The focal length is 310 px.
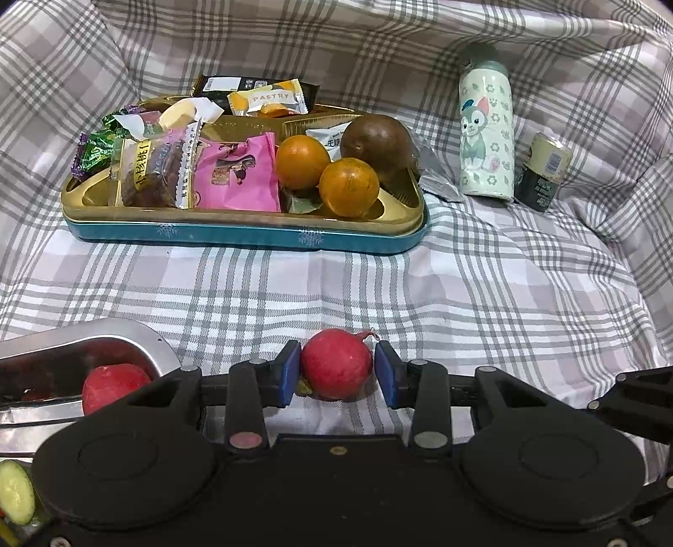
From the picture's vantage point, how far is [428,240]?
0.237 metres

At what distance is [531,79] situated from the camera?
28.6cm

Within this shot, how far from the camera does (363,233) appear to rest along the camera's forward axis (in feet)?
0.676

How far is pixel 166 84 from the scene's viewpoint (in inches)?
10.88

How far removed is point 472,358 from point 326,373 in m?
0.108

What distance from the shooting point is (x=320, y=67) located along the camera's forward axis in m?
0.309

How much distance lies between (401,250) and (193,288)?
0.476ft

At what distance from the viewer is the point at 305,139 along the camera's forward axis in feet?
0.624

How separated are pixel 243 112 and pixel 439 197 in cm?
20.5

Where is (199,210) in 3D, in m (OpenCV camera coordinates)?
(-0.090, -0.041, 0.185)

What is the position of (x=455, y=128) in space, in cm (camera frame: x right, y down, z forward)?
(14.5, -18.2, 34.5)

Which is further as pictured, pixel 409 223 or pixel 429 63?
pixel 429 63

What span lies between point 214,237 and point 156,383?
0.134 meters

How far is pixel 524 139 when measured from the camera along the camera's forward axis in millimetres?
334

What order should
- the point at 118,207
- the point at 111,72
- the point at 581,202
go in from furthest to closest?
the point at 581,202, the point at 111,72, the point at 118,207

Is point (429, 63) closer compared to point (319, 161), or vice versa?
point (319, 161)

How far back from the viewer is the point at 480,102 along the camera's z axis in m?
0.273

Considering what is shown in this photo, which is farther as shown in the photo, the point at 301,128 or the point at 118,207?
the point at 301,128

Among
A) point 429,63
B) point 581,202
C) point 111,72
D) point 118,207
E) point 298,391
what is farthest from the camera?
point 581,202

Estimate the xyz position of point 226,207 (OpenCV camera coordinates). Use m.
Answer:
(-0.074, -0.044, 0.193)

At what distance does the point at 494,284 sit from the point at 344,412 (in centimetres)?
16.0

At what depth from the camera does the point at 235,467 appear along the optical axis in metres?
0.052

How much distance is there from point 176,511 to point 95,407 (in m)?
0.100
